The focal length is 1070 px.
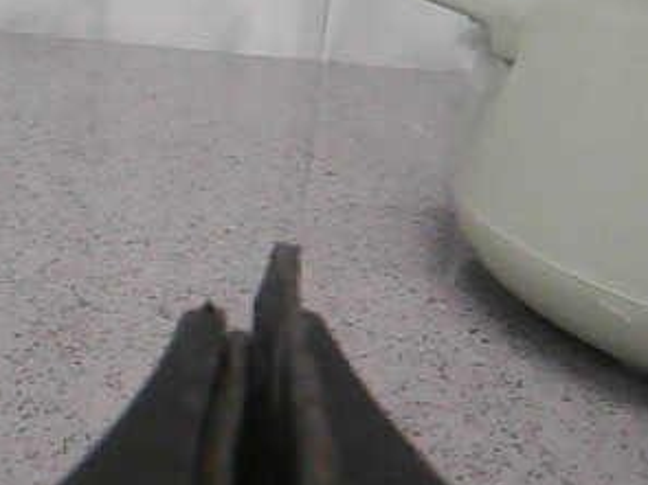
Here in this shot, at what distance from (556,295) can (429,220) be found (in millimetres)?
140

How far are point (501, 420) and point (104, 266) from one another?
0.527ft

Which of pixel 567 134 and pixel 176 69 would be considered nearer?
pixel 567 134

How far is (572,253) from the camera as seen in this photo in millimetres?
348

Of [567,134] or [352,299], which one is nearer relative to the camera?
[567,134]

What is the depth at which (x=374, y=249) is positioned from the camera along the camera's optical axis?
0.454m

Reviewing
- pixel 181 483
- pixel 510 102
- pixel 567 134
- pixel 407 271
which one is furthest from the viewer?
pixel 407 271

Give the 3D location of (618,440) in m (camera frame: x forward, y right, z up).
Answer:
(0.333, 0.087, -0.058)

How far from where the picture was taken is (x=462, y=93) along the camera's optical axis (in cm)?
73.0

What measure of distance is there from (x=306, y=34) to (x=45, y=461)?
0.533 m

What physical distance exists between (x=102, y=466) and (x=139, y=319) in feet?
0.943

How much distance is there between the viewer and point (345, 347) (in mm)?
368

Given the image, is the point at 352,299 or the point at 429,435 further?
the point at 352,299

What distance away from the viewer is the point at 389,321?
0.391 metres

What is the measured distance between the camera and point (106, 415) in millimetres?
312

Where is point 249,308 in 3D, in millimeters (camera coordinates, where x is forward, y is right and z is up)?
(388, -27, -23)

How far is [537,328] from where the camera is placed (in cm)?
39.8

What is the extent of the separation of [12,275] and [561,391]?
195mm

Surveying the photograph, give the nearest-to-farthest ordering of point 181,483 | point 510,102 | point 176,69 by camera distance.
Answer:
point 181,483 < point 510,102 < point 176,69

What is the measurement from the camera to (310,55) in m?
0.782

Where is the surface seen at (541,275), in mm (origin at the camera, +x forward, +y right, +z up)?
(359, 71, -10)

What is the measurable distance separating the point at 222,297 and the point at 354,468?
1.010 feet

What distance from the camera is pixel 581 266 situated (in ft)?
1.134
